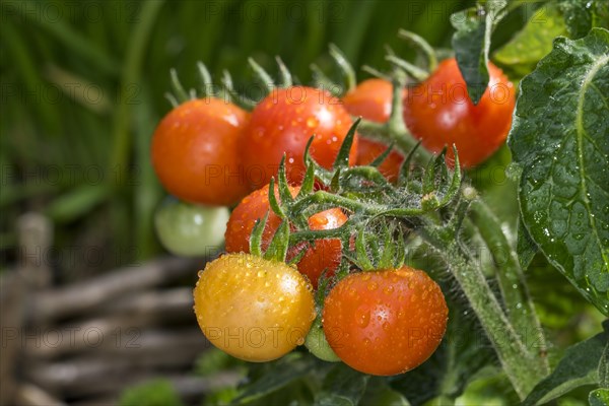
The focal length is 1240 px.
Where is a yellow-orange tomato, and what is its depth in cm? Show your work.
Position in the image: (385, 320)
Edge pixels: (324, 329), (448, 311)
Size in the image = sqrt((448 - 324)^2 + (329 - 311)^2) = 125 px
True size: about 3.0 cm
Depth = focal length * true size / size in the image = 1240 * 3.0 / 125 = 29.8 cm
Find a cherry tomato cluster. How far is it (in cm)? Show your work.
Position in the image: (279, 288)
Edge pixels: (224, 349), (450, 60)
Size in the image = sqrt((450 - 224)^2 + (349 - 60)^2) = 367 px
True size: about 9.4 cm
Depth = focal length * true size / size in the image = 1240 * 9.4 / 367 = 31.8 cm
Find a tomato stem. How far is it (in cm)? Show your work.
Position in the image: (490, 308)
Edge pixels: (446, 228), (533, 385)
Size in the image = sqrt((533 - 446)^2 + (385 - 228)^2) = 179 px
True size: about 4.7 cm
Depth = focal length * true size / size in the image = 1240 * 4.7 / 179 = 32.6 cm
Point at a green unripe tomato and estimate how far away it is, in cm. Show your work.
Position in the image: (190, 227)
Edge pixels: (154, 222), (224, 230)
Size in the image = sqrt((224 - 154)^2 + (230 - 222)^2) = 70 px
True size: about 2.1 cm
Depth = focal length * true size / size in the image = 1240 * 2.1 / 70 = 37.2 cm
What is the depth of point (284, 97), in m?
0.345
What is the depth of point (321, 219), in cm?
31.1
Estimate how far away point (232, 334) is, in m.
0.297
